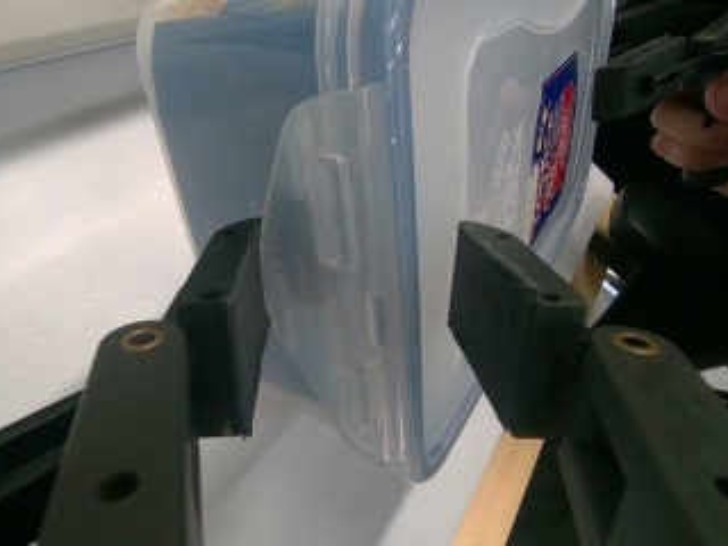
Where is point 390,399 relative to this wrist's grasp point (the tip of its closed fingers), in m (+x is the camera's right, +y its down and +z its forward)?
(0.005, 0.030, 0.016)

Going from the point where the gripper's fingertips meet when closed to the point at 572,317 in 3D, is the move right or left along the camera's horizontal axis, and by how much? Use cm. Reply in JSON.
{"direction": "right", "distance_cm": 3.1}

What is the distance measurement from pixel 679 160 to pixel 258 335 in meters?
0.29

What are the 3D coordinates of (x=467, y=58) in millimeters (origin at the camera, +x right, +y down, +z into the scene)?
(24, -51, 118)

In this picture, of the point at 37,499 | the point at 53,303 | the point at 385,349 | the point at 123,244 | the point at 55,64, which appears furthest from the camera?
the point at 55,64

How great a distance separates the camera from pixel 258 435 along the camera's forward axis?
0.585 ft

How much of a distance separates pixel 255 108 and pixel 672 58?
18.8cm

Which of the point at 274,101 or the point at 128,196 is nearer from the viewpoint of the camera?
the point at 274,101

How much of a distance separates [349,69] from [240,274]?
4.2 centimetres

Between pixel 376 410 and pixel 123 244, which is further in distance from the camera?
pixel 123 244

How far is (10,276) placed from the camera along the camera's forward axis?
162 mm

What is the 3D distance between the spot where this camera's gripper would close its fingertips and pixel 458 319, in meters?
0.02

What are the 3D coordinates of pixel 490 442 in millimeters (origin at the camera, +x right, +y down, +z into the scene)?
(58, 78, 232)

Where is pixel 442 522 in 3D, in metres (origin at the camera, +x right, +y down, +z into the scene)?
(0.031, 0.099, 0.198)

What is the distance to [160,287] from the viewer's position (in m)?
0.19

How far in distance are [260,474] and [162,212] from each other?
0.12 meters

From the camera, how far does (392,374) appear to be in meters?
0.12

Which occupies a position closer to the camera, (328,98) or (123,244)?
(328,98)

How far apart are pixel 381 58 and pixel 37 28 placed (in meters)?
0.20

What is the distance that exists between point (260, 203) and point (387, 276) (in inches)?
1.62

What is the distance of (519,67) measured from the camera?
162 millimetres

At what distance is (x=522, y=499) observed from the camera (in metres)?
0.23

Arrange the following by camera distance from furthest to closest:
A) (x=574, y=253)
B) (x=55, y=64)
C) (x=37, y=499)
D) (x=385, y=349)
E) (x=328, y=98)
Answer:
(x=574, y=253) > (x=55, y=64) > (x=385, y=349) > (x=328, y=98) > (x=37, y=499)

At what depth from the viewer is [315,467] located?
18.3 cm

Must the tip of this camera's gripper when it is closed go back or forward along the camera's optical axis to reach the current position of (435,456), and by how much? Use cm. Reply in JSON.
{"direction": "forward", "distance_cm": 4.1}

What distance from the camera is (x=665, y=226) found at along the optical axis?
0.41 meters

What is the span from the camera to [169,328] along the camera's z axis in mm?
75
